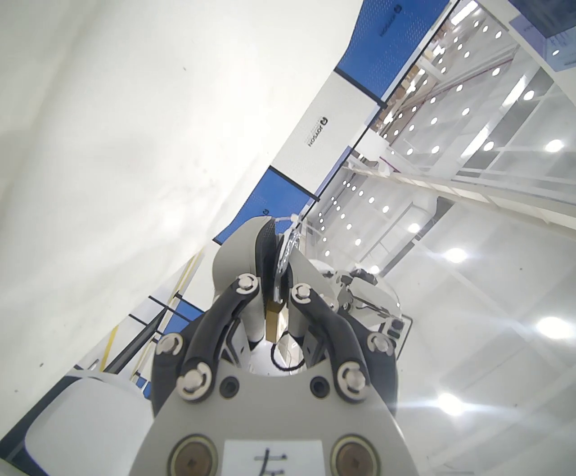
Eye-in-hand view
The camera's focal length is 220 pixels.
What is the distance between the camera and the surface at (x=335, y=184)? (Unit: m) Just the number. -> 12.87
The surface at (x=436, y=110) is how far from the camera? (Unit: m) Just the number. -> 10.44
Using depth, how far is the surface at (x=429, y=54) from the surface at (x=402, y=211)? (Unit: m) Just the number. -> 8.06
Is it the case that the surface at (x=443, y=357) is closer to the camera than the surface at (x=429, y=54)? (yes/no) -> yes
